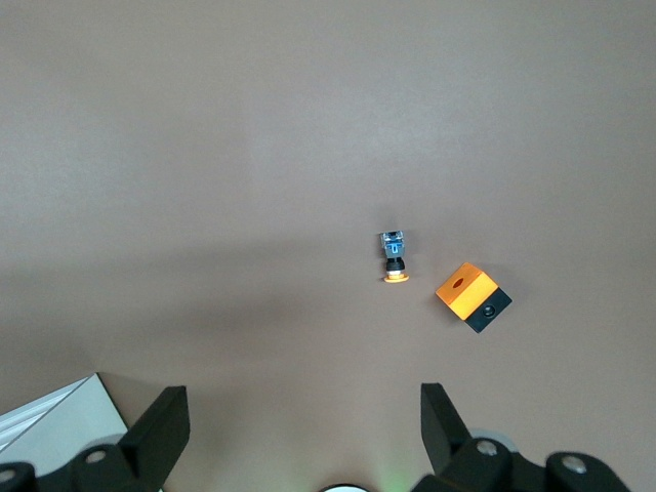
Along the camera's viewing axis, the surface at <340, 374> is 674 millimeters out.
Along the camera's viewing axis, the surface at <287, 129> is 601 millimeters out.
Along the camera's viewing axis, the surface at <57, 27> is 573 millimeters out.
